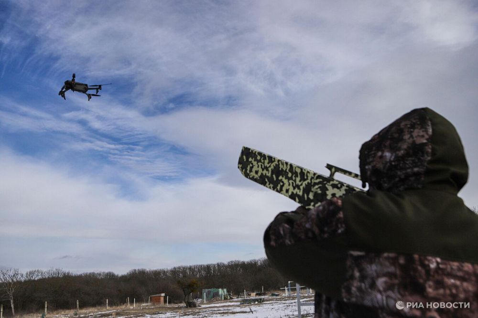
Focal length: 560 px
- Let me know the depth of the camouflage anti-drone gun.
(A) 335 cm (B) 185 cm (C) 57 cm (D) 102 cm
- B
- How broad is the camouflage hood?
(A) 13 cm (B) 28 cm
- B
- What distance is the camouflage hood from the camera at?
(A) 310 cm (B) 146 cm
- B
